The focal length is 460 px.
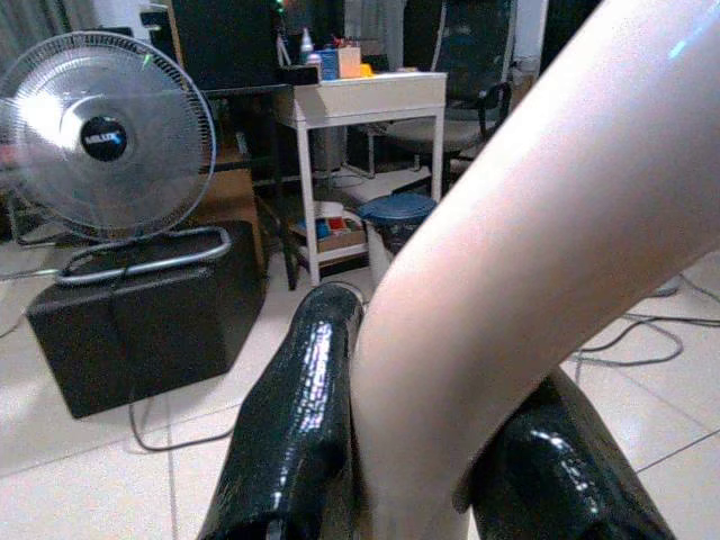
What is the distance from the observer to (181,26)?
3.550 feet

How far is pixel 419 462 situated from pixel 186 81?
1067mm

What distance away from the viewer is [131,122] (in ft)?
3.072

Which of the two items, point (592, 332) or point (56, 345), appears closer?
point (592, 332)

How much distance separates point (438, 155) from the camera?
1.497 m

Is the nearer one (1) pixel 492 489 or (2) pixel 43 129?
(1) pixel 492 489

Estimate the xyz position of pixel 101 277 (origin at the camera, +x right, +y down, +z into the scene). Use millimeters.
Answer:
(-551, 28, 968)

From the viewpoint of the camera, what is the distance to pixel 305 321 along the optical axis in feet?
0.239

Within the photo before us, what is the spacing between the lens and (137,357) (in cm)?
100.2

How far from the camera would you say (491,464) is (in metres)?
0.061

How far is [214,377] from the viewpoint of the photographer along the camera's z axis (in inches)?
43.33

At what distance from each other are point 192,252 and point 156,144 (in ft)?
0.824

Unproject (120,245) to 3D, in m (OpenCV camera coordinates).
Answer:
(-0.582, -0.045, 1.105)

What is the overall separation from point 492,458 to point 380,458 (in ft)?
0.049

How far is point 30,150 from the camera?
894 mm

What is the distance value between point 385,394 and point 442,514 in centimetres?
2.2

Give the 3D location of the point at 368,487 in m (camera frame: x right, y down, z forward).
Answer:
(0.001, 0.032, 0.065)

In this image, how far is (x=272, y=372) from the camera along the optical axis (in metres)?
0.063

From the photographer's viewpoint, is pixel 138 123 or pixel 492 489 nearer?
pixel 492 489

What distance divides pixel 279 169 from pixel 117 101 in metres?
0.470

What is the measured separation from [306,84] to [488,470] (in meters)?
1.261
